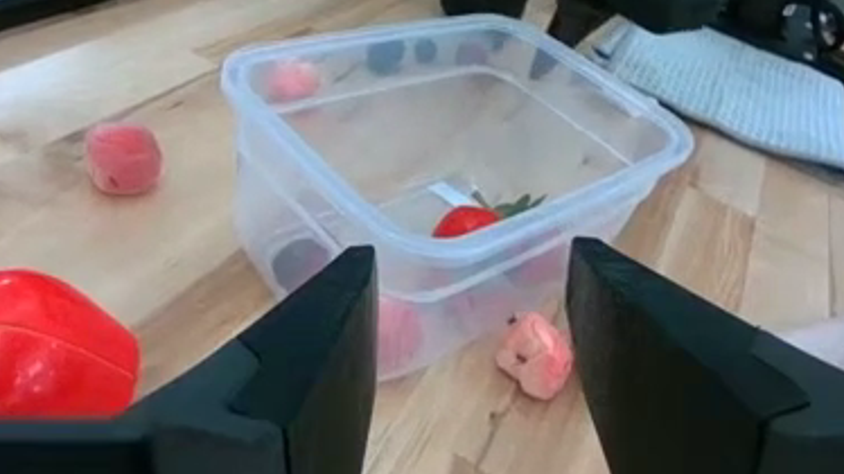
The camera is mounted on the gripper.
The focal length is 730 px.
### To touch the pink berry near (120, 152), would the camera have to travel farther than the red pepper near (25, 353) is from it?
yes

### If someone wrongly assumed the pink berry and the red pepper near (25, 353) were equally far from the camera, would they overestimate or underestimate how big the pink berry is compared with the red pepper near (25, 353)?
underestimate

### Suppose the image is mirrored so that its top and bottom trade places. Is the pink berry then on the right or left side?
left

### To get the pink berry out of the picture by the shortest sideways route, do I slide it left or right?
left

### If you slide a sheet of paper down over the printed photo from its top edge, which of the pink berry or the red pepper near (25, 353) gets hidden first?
the pink berry

